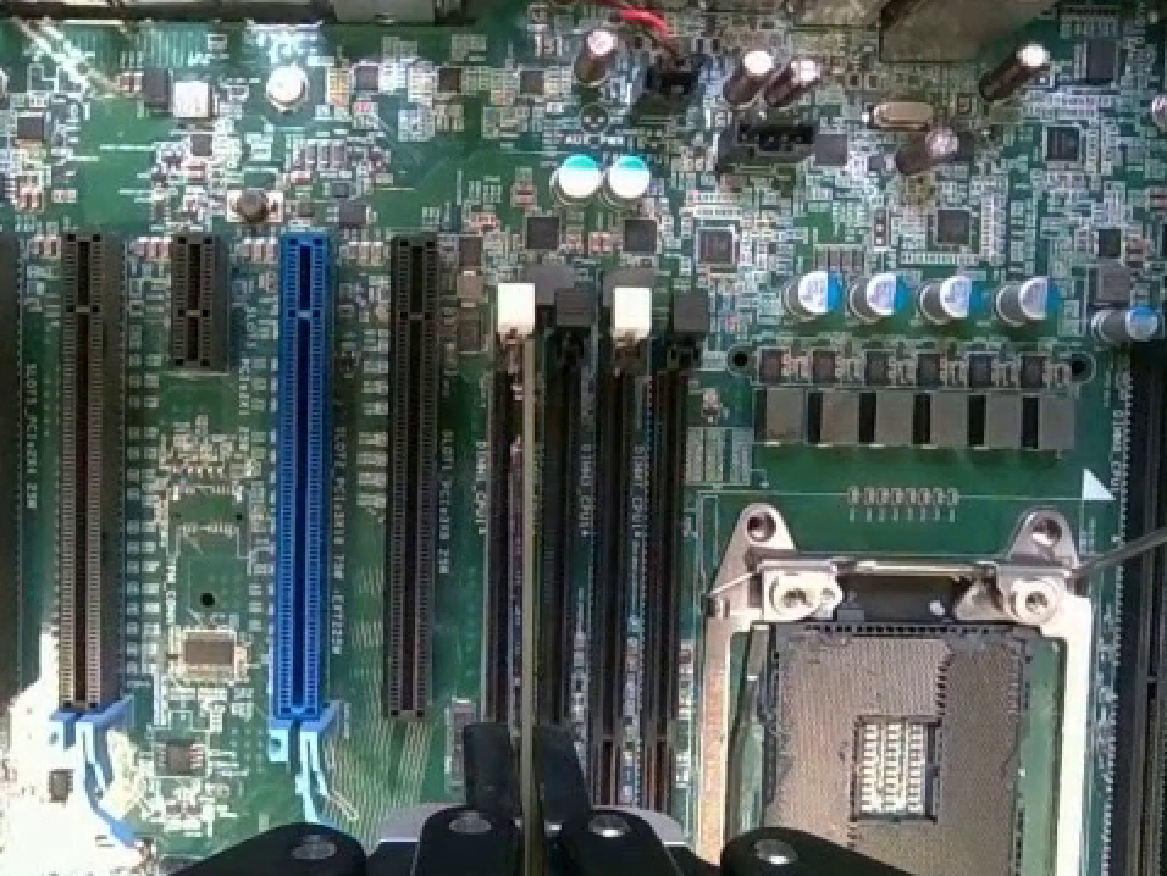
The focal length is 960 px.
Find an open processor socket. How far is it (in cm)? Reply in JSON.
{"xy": [889, 743], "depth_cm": 18.8}
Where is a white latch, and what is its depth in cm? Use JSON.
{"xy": [518, 308], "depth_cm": 16.9}
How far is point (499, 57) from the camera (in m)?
0.185
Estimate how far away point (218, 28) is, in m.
0.185
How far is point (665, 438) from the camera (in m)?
0.183
